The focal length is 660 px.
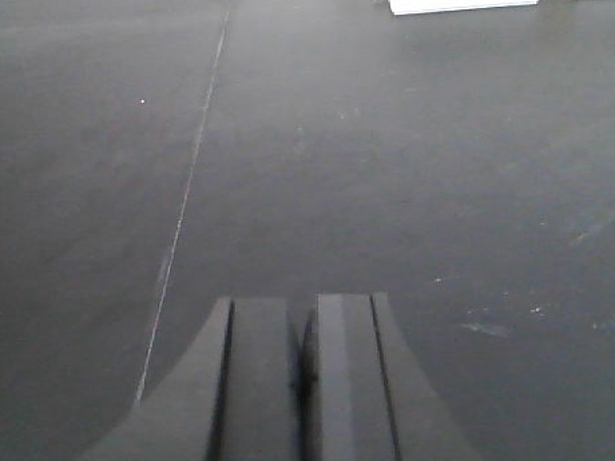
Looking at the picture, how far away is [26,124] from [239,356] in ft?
1.404

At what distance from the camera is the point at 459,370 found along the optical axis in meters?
0.282

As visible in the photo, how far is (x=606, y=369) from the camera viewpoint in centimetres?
27.8

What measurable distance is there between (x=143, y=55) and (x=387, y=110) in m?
0.227

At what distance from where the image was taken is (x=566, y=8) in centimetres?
55.7

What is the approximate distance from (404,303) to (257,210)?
106mm

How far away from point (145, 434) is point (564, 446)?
0.216 metres

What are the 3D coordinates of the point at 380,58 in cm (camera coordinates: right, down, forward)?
(5.8, -13.7, 51.3)

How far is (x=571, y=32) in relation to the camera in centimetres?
52.0

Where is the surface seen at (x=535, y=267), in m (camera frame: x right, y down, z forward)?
(0.110, 0.018, 0.324)

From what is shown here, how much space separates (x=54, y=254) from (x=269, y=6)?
0.361 metres

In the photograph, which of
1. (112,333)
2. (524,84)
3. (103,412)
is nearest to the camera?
(103,412)

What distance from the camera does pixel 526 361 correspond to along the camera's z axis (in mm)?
283

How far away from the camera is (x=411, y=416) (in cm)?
8.3

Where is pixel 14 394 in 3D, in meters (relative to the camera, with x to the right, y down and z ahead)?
(-0.125, 0.069, 0.287)

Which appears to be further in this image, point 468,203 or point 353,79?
point 353,79

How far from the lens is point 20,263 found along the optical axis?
0.351 metres

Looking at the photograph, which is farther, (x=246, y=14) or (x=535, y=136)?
(x=246, y=14)

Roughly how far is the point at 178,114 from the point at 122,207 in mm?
109

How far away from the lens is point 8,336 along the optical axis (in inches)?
12.31

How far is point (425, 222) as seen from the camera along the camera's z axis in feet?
1.163

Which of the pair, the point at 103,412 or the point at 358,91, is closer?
the point at 103,412

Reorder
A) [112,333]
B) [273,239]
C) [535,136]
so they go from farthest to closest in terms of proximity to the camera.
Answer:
[535,136], [273,239], [112,333]
